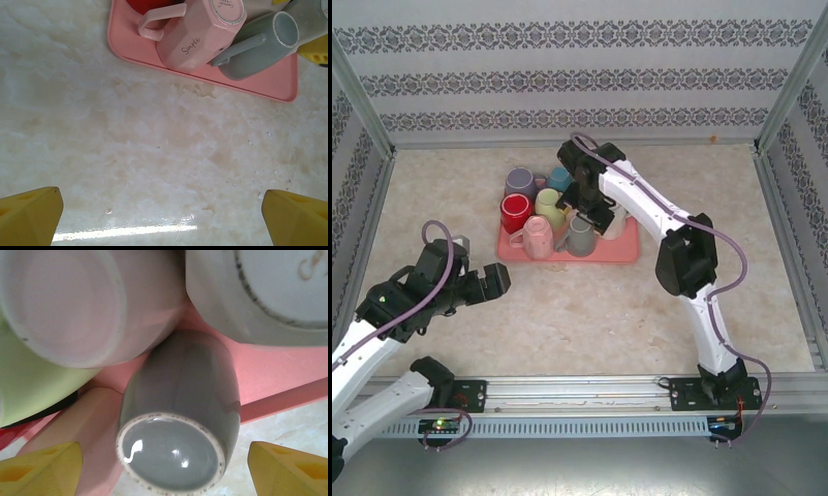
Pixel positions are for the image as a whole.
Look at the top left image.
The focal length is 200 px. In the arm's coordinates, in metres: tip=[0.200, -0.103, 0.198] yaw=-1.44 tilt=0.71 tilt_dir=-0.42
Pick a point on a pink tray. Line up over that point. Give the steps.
Pink tray: at (271, 79)
Spot straight below the gripper: (103, 167)
Gap right in the image ~ 0.314 m
Gap up in the image ~ 0.164 m
Image right, in the arm's axes = (cos(yaw), sin(yaw)) = (cos(-1.44), sin(-1.44)) = (0.130, -0.991)
Image up, in the arm's axes = (-sin(yaw), cos(yaw)) = (0.991, 0.130)
Move = gap right * image right + gap up * image up = 0.314 * (0.130, -0.991) + 0.164 * (0.991, 0.130) = (0.203, -0.290) m
New position = tip + move = (0.200, -0.103) + (0.203, -0.290) = (0.403, -0.393) m
Length of the move = sqrt(0.203**2 + (-0.290)**2) = 0.354 m
Lined up already (within 0.02 m)? 0.354 >= 0.02, so no
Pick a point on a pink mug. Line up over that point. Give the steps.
Pink mug: at (197, 35)
Spot straight below the gripper: (103, 167)
Gap right in the image ~ 0.086 m
Gap up in the image ~ 0.155 m
Image right, in the arm's axes = (cos(yaw), sin(yaw)) = (cos(-1.44), sin(-1.44)) = (0.130, -0.991)
Image up, in the arm's axes = (-sin(yaw), cos(yaw)) = (0.991, 0.130)
Move = gap right * image right + gap up * image up = 0.086 * (0.130, -0.991) + 0.155 * (0.991, 0.130) = (0.165, -0.065) m
New position = tip + move = (0.200, -0.103) + (0.165, -0.065) = (0.365, -0.168) m
Length of the move = sqrt(0.165**2 + (-0.065)**2) = 0.177 m
Lined up already (within 0.02 m)? 0.177 >= 0.02, so no
